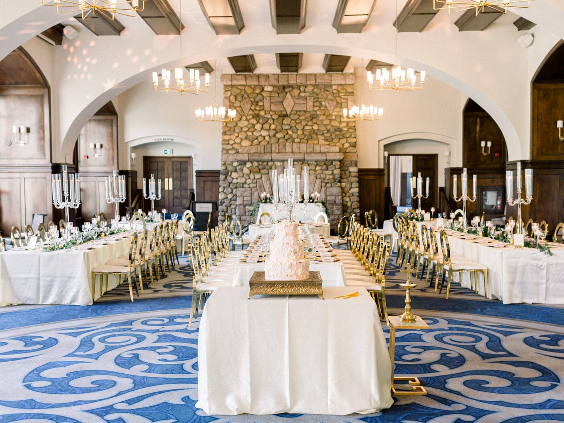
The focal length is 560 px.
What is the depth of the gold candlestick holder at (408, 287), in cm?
351.2
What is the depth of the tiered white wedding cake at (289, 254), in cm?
348.8
